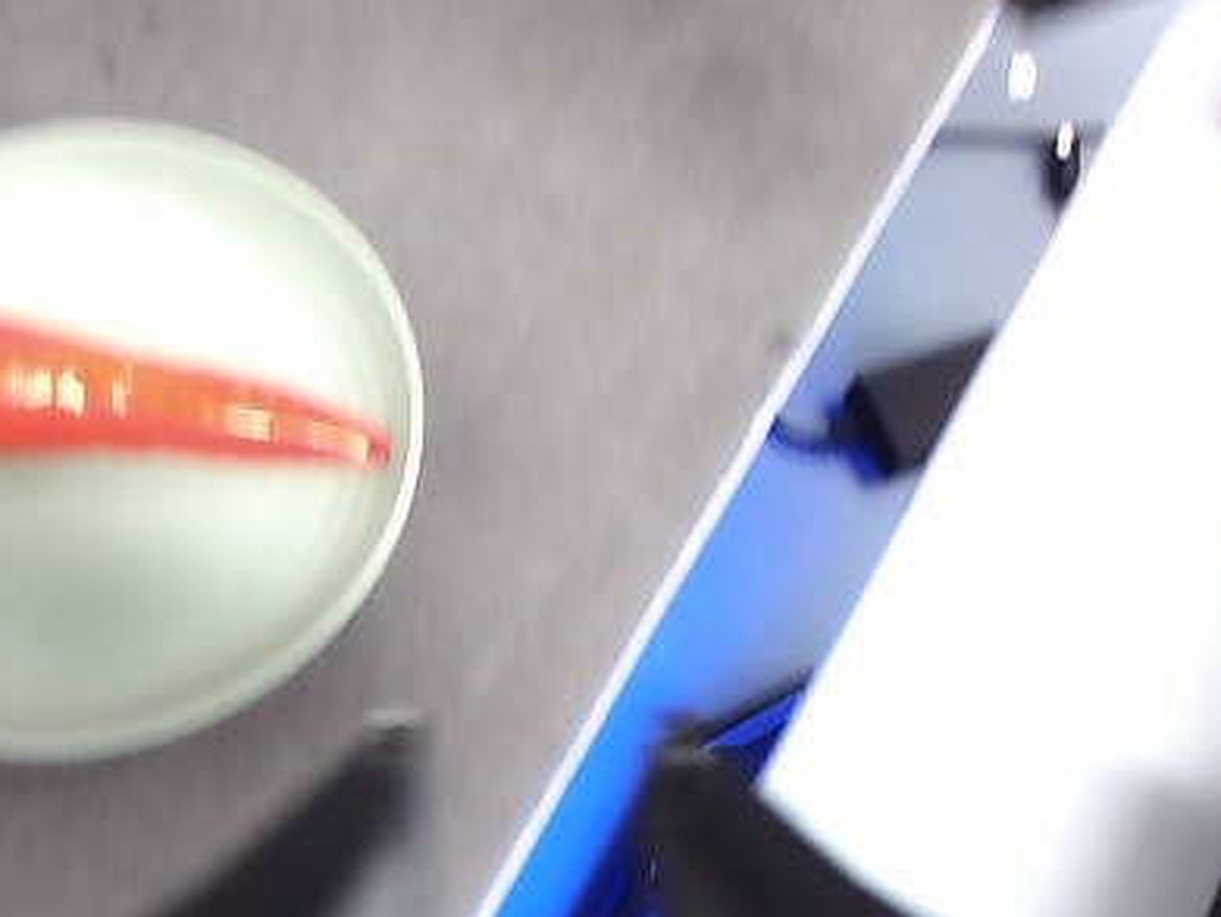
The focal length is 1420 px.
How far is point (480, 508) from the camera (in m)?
0.441
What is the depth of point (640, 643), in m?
0.429
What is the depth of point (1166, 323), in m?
0.466
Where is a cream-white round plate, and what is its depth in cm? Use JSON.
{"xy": [70, 608], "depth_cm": 42.2}
